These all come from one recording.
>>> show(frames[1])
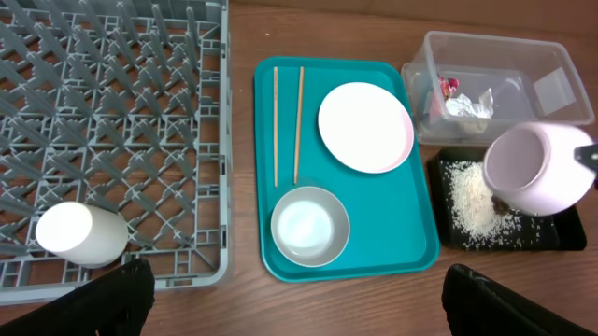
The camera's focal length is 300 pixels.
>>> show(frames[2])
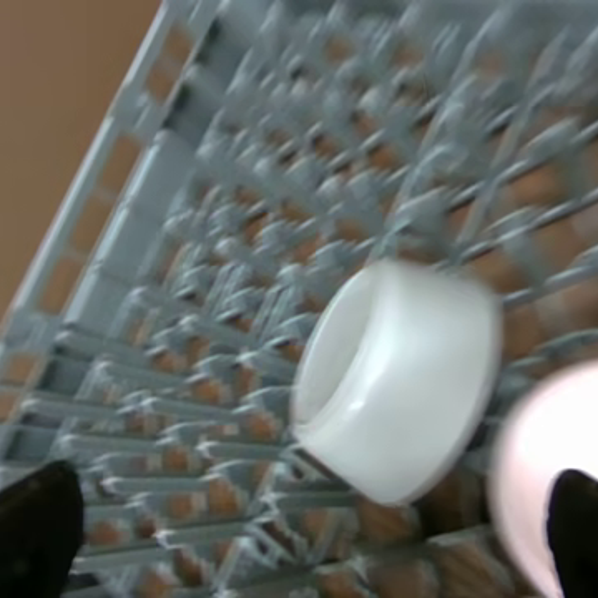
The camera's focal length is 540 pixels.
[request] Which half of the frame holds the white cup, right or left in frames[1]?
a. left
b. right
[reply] a
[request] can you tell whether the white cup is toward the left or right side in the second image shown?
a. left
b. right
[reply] b
